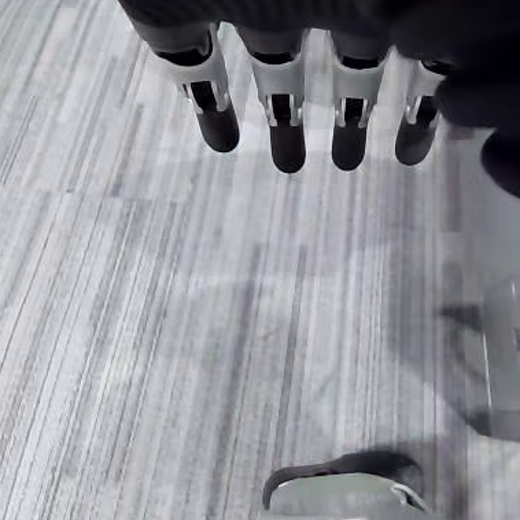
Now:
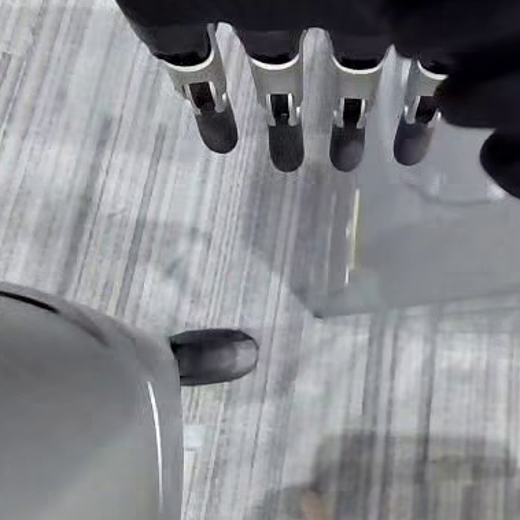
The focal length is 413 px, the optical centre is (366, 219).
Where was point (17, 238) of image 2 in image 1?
[188, 366]
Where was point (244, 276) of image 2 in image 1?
[396, 390]
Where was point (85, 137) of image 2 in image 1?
[239, 266]
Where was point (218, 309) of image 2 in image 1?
[374, 428]
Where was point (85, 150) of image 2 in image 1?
[240, 277]
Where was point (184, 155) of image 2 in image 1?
[325, 271]
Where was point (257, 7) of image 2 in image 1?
on the gripper
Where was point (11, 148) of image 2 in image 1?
[181, 284]
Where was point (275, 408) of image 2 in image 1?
out of view
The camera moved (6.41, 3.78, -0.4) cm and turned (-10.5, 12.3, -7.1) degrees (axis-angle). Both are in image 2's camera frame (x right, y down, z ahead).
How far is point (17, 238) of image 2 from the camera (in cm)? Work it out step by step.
In image 1: (188, 366)
Lens distortion: small
Without the rotation = (188, 366) rotated by (10.5, -12.3, 7.1) degrees = (67, 268)
Parallax in x = 67 - 17 = 50 px
Pixels from centre = 67 - 366 = -299 px
Depth = (focal length * move right - pixels from centre * move ahead) / parallax = (413 * 6.41 - (-299) * (-0.4)) / 50 = (2647.33 - 119.6) / 50 = 2527.73 / 50 = 50.6 cm
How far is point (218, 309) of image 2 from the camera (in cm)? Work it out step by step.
In image 1: (374, 428)
Lens distortion: small
Without the rotation = (374, 428) rotated by (10.5, -12.3, 7.1) degrees = (266, 338)
Parallax in x = 266 - 218 = 48 px
Pixels from centre = 266 - 366 = -100 px
Depth = (focal length * move right - pixels from centre * move ahead) / parallax = (413 * 6.41 - (-100) * (-0.4)) / 48 = (2647.33 - 40) / 48 = 2607.33 / 48 = 54.3 cm
